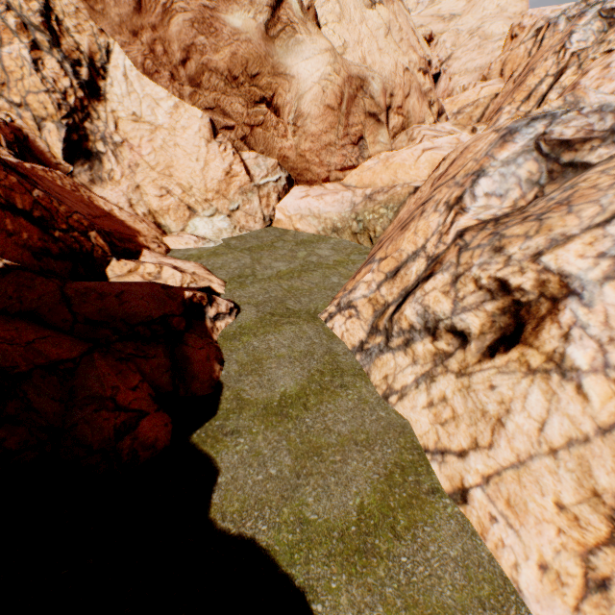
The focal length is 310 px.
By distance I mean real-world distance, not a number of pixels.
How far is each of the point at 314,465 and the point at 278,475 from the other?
77cm

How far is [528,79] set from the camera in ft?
81.9

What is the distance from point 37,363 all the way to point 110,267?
17.8ft

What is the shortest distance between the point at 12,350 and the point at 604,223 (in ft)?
37.1

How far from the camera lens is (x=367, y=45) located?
810 inches

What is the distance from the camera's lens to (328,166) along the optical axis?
1977 cm

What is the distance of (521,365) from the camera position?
5.31 meters

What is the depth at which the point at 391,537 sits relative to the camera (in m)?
5.34

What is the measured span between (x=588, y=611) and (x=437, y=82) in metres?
66.3

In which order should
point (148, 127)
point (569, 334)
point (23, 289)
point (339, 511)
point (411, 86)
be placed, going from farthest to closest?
point (411, 86) > point (148, 127) > point (23, 289) > point (339, 511) > point (569, 334)

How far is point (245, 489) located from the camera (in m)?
5.79

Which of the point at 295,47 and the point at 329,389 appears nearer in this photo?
the point at 329,389

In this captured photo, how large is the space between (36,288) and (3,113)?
38.6 ft

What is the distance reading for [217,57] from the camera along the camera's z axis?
15.7m

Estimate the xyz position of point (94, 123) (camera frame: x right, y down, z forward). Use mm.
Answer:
(-10329, -8930, 14922)

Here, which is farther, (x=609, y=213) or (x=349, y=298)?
(x=349, y=298)

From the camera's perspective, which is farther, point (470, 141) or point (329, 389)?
point (470, 141)

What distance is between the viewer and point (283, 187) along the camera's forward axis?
748 inches

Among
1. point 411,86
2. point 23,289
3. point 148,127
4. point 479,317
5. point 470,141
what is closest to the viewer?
point 479,317

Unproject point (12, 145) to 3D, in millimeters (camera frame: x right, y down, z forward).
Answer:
(-12034, -6594, 12523)

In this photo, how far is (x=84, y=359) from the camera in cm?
707

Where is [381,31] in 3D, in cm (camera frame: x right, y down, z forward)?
(505, -1899, 2114)

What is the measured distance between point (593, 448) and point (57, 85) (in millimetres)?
21737
